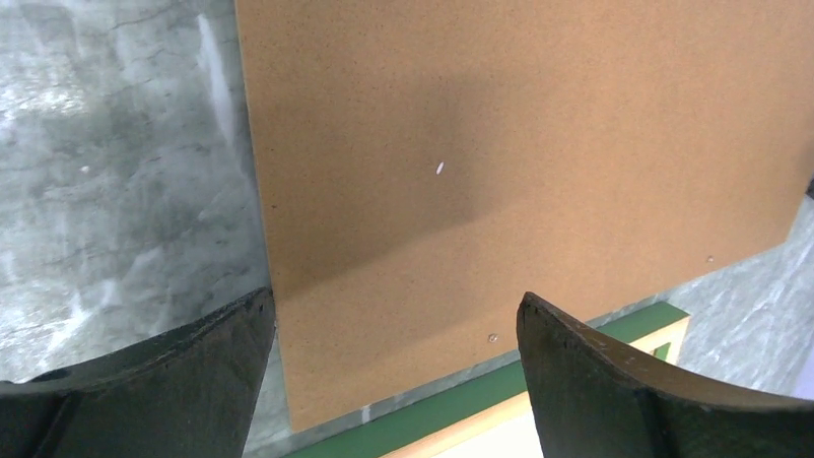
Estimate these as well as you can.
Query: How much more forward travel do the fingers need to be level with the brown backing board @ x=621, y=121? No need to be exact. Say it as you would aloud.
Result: ten centimetres
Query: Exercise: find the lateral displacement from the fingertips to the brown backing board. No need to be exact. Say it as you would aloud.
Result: ten centimetres right
